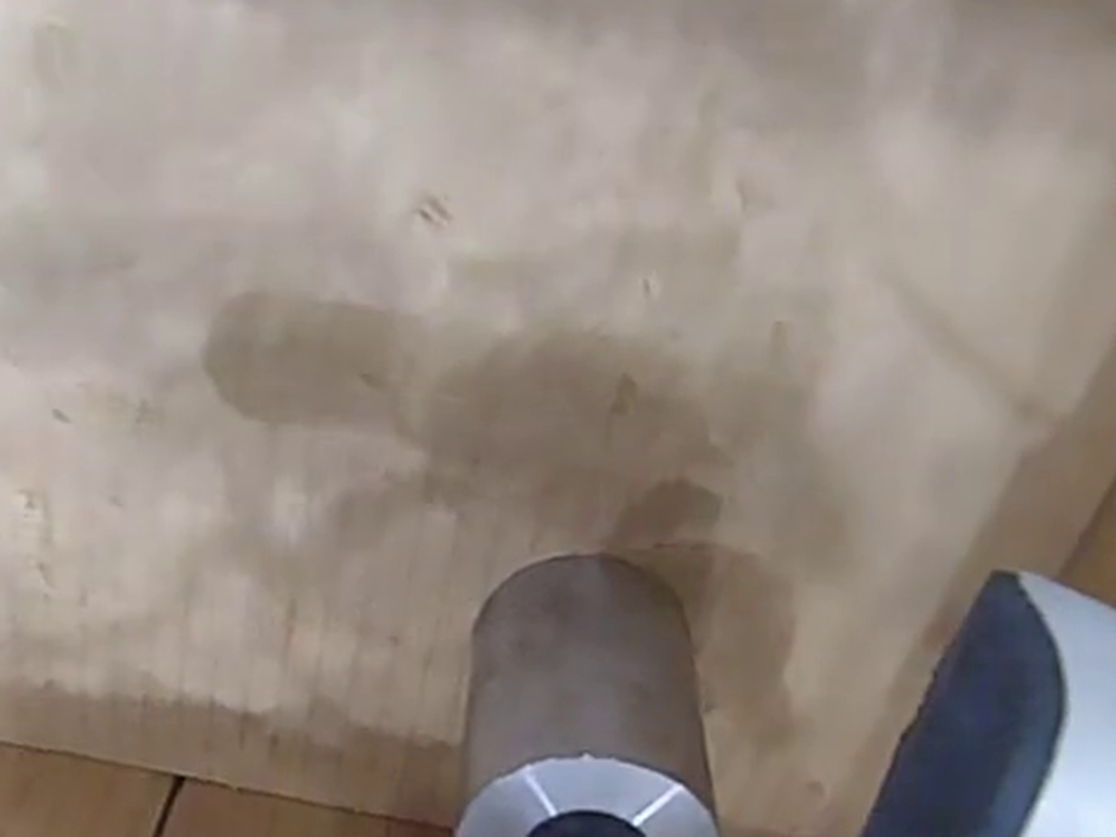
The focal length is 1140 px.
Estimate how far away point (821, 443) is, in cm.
18.6
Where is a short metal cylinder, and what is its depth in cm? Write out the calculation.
Location: (589, 738)
Edges: (462, 748), (705, 748)
Apparent size = 705 - 462 = 243 px
Actual size ≈ 3.7 cm
Distance = focal length · actual size / apparent size = 1140 · 3.7 / 243 = 17.4 cm
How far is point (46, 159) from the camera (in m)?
0.170
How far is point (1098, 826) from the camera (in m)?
0.082
